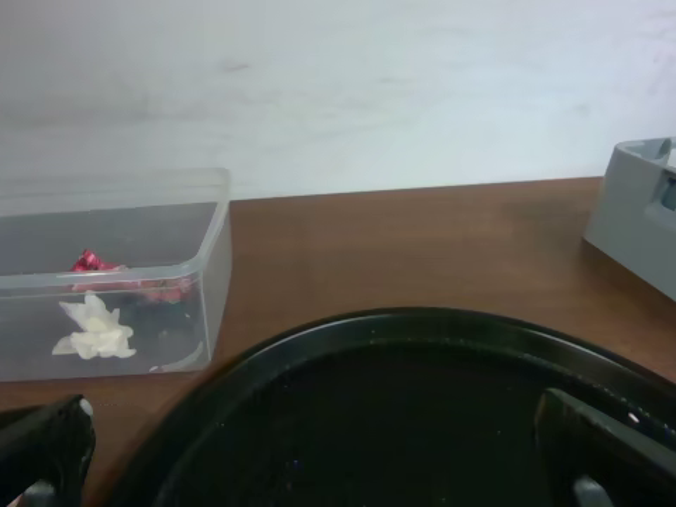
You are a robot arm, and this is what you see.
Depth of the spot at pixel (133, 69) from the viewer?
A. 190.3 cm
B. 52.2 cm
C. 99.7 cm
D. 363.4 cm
B.
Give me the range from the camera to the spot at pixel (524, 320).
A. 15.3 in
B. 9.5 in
A.
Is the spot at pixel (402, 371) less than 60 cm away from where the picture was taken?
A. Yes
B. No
A.
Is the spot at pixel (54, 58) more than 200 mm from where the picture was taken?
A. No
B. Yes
B.
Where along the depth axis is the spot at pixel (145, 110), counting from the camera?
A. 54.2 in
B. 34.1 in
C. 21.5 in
C.
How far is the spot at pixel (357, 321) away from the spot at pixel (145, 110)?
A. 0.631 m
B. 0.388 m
B.
